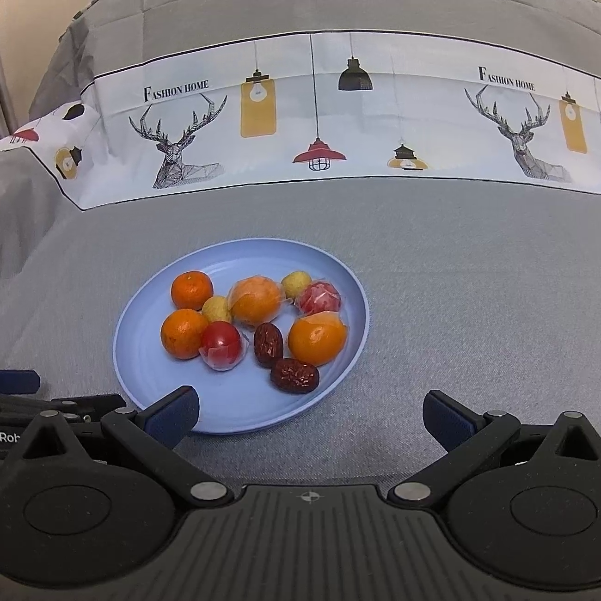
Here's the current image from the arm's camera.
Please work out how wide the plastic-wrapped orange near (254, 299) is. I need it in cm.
4.1 centimetres

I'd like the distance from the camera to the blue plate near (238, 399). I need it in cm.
22.9 centimetres

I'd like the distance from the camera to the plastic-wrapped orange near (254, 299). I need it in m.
0.256 metres

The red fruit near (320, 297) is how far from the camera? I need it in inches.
10.4 inches

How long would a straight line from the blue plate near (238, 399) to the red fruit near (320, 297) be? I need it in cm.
9.7 centimetres

